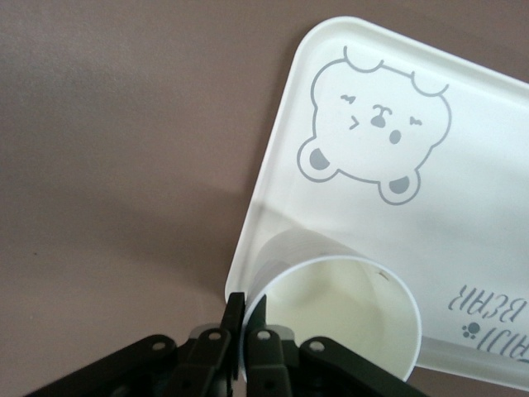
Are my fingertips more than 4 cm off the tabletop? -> Yes
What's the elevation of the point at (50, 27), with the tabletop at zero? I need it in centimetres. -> 0.0 cm
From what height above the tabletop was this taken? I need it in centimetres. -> 22.2 cm
